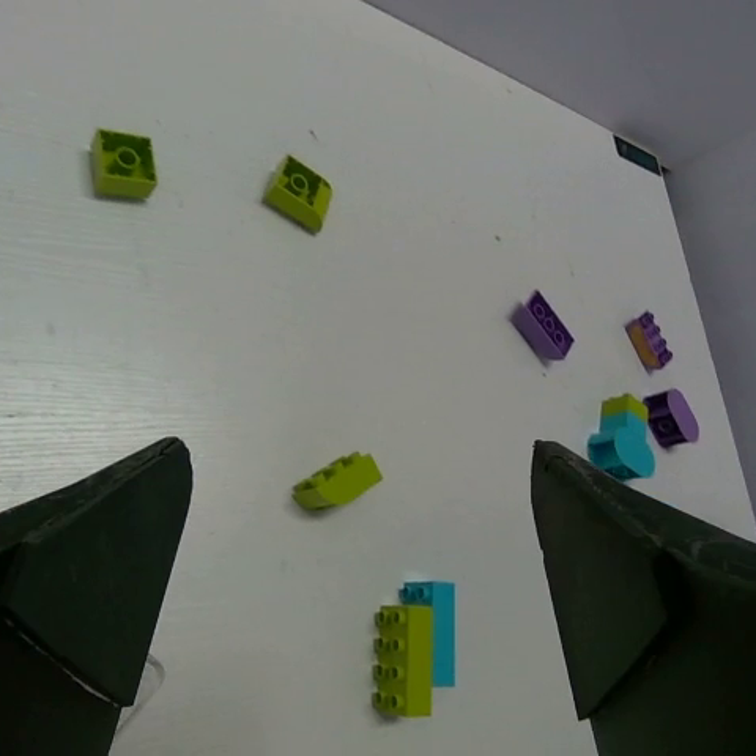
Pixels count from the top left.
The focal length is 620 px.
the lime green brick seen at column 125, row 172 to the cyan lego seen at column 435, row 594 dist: 0.326 m
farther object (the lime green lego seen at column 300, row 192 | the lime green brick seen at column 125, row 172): the lime green lego
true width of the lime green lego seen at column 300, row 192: 0.046 m
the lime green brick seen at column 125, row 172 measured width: 0.035 m
